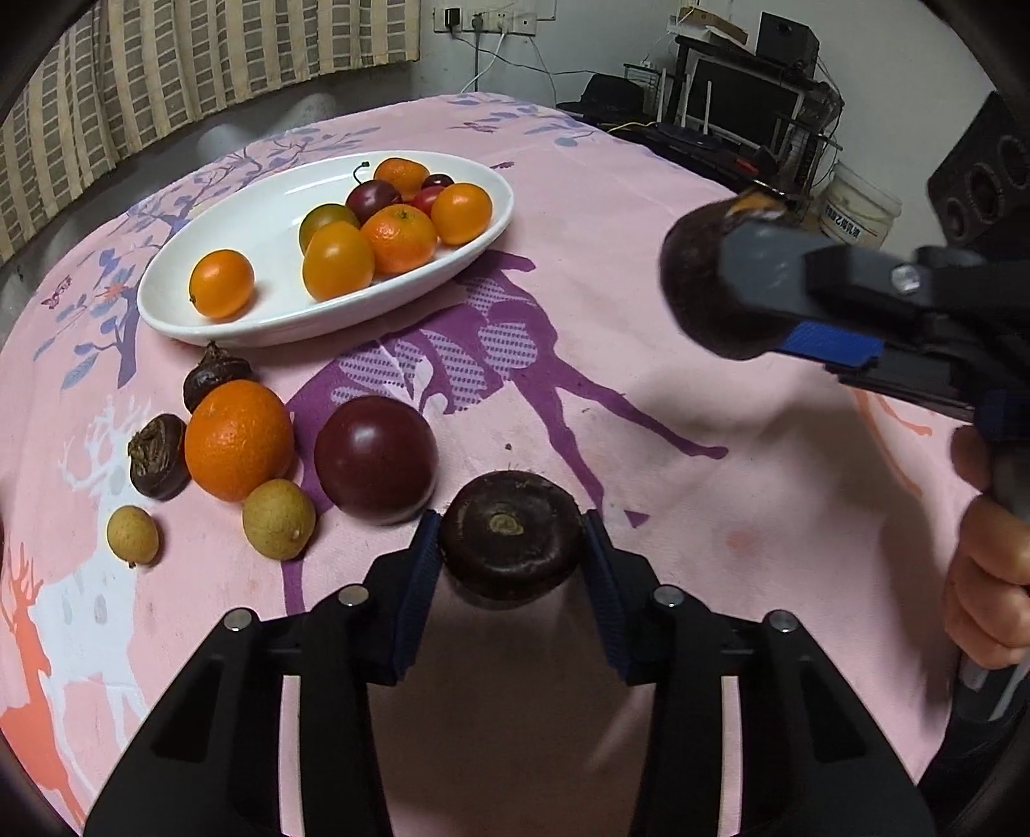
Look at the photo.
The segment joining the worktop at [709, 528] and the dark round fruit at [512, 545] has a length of eight centimetres.
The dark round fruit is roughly four centimetres across.
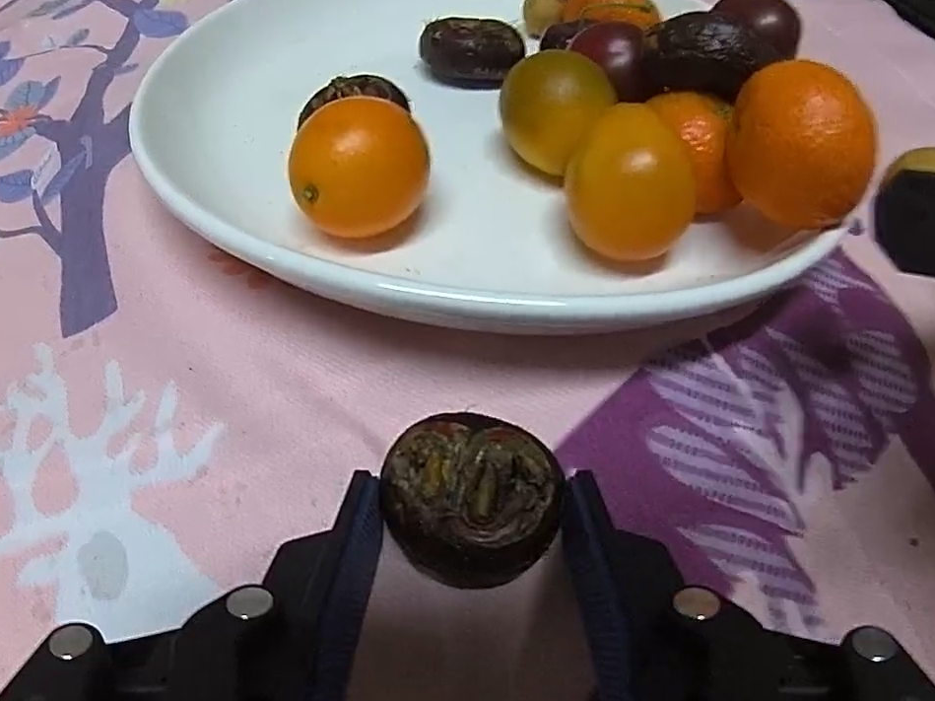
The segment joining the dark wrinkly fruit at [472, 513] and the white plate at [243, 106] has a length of eighteen centimetres.
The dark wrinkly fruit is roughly four centimetres across.
